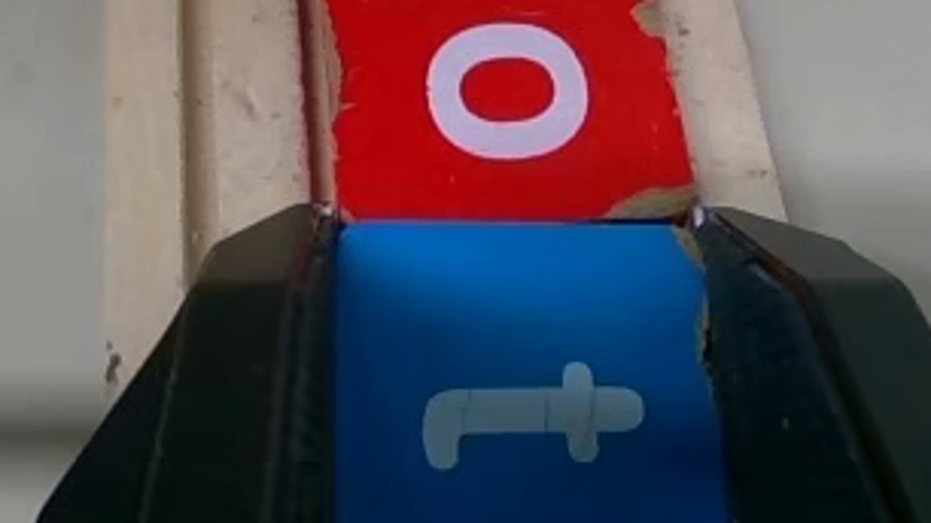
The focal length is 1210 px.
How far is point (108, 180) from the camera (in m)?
0.109
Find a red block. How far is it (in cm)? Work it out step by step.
Pixel: (509, 92)
Edges: (341, 82), (663, 61)
Apparent size = √((663 - 341)² + (82 - 61)²) = 323 px
Real size ≈ 2.7 cm
Depth = focal length × real size / apparent size = 1210 × 2.7 / 323 = 10.1 cm
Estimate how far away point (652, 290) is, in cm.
9.1
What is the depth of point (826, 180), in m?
0.111
